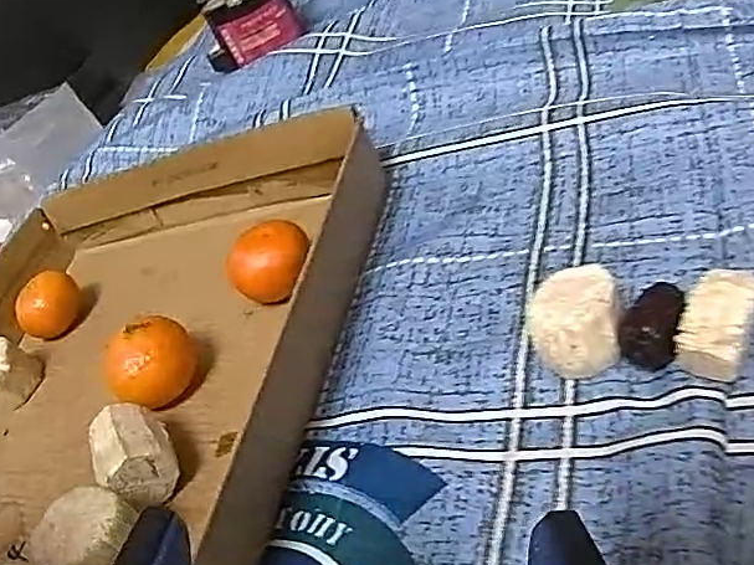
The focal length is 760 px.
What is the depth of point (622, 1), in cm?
36.7
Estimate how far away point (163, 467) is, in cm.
24.0
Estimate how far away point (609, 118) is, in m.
0.292
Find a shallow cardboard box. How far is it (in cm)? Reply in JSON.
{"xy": [142, 239], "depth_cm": 38.7}
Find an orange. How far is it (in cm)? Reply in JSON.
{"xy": [266, 261], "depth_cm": 28.5}
